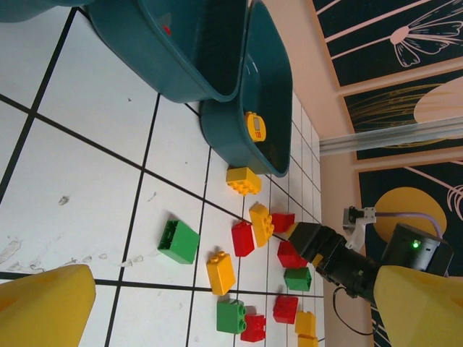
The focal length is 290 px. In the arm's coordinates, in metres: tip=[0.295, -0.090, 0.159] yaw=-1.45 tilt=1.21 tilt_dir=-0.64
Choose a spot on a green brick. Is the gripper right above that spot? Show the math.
Green brick: pixel (179, 242)
Spot straight below the gripper: (6, 269)
Gap right in the image ≈ 0.134 m
Gap up in the image ≈ 0.022 m
Image right, in the arm's axes = (cos(yaw), sin(yaw)) = (cos(-1.45), sin(-1.45)) = (0.121, -0.993)
Image up, in the arm's axes = (-sin(yaw), cos(yaw)) = (0.993, 0.121)
Move = gap right × image right + gap up × image up = 0.134 × (0.121, -0.993) + 0.022 × (0.993, 0.121) = (0.038, -0.130) m
Goal = tip + move = (0.295, -0.090) + (0.038, -0.130) = (0.333, -0.220) m
Distance to move = √(0.038² + (-0.130)²) = 0.135 m
Lined up (within 0.02 m)? 0.135 ≥ 0.02, so no
